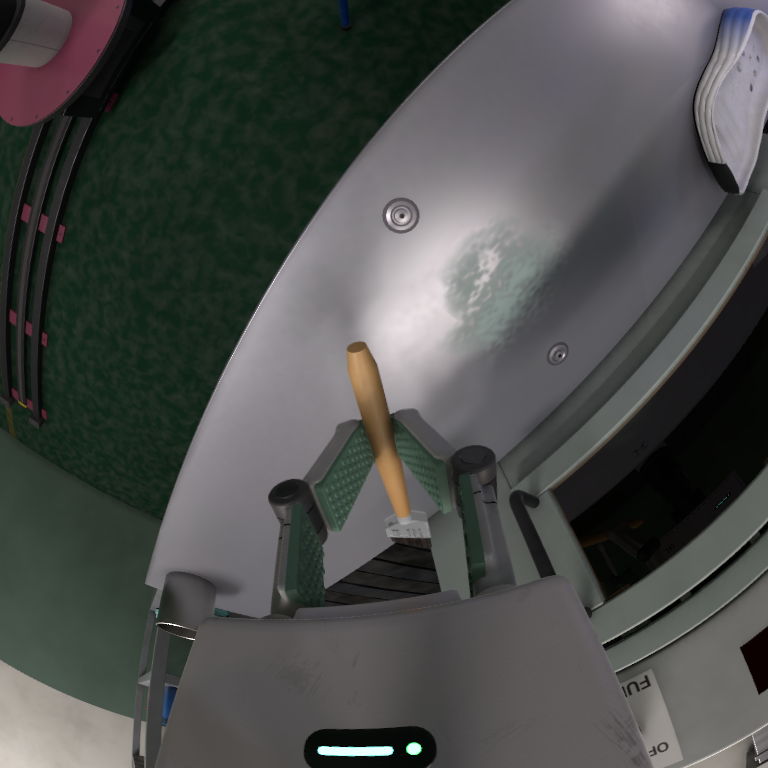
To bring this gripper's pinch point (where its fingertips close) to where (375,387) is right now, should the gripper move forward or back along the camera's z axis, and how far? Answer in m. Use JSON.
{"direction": "back", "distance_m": 0.018}

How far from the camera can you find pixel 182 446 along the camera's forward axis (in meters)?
1.22

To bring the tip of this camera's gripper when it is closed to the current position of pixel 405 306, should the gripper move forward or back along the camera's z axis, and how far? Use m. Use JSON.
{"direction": "forward", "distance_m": 0.051}

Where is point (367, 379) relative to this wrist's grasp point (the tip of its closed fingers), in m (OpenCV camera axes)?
(-0.006, -0.031, -0.022)

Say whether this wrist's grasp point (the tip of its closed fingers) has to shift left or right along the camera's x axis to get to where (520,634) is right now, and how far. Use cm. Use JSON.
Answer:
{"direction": "right", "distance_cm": 2.3}

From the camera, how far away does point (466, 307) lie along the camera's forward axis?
0.21m

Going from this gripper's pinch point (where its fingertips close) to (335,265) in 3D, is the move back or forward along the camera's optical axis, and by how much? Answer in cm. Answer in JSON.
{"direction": "forward", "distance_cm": 3.1}

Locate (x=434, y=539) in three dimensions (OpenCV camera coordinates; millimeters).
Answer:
(52, 161, 325)

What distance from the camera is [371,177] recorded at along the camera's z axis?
0.16 meters

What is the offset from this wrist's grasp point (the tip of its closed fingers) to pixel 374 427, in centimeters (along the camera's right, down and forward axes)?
(-0.3, -1.0, -0.6)

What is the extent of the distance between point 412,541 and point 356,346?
0.17m

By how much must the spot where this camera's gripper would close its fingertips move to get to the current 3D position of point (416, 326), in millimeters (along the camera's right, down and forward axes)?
(22, -66, 60)

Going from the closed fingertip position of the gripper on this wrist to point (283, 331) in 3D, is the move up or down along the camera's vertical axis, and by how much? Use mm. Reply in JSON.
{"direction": "up", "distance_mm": 62}

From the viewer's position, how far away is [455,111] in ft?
0.46

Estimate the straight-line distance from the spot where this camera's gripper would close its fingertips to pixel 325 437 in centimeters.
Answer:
11.3

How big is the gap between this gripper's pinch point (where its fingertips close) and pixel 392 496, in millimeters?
48

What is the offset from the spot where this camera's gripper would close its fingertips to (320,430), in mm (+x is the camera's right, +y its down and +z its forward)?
(-48, 6, 99)

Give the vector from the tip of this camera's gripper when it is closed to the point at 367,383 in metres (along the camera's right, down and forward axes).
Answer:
(-0.006, -0.029, -0.021)
